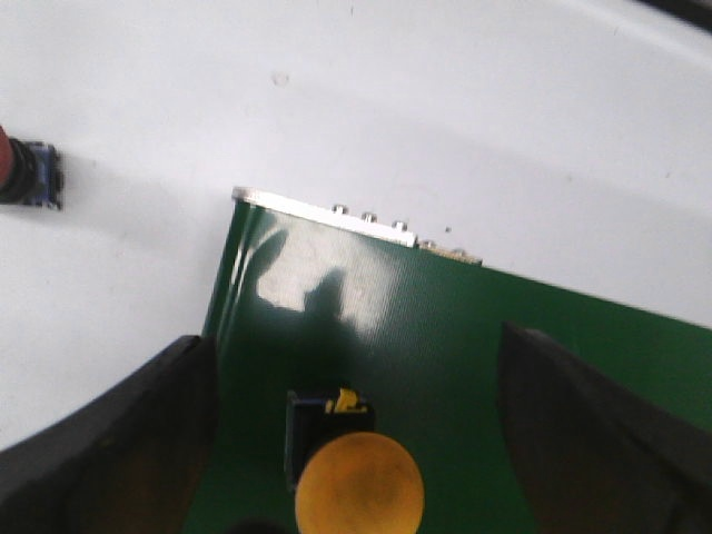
Nearer to camera: the spot at (333,480), or the spot at (549,155)?
Answer: spot at (333,480)
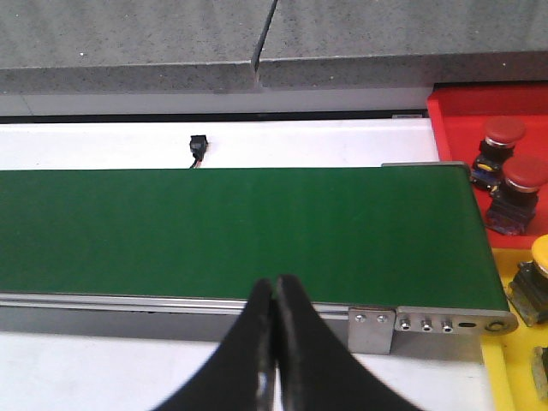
Nearer to camera: the spot at (325,325), or the spot at (187,153)?
Answer: spot at (325,325)
